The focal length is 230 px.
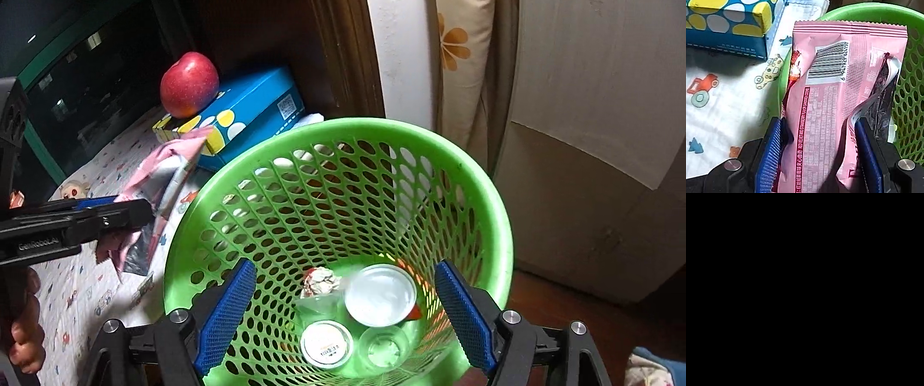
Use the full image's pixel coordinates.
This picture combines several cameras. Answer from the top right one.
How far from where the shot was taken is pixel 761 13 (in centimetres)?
19.0

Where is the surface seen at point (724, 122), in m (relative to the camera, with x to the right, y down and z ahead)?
(-0.085, 0.029, 0.227)

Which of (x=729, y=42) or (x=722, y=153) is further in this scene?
(x=729, y=42)

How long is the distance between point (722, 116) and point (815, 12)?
0.601 feet

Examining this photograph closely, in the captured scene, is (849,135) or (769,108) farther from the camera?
(769,108)

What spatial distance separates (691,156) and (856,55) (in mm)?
192

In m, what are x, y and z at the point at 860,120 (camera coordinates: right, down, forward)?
(0.027, 0.012, 0.109)

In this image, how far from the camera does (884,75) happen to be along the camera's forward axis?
12.0 centimetres

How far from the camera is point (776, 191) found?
10.9 cm

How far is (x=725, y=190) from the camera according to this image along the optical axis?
0.219ft

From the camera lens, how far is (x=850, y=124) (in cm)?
10.9

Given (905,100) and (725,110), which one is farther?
(905,100)

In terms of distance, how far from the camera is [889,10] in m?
0.263

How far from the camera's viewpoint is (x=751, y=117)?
23.2cm

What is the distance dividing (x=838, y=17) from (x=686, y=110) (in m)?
0.205

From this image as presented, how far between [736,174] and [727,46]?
0.207 m

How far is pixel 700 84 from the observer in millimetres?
245
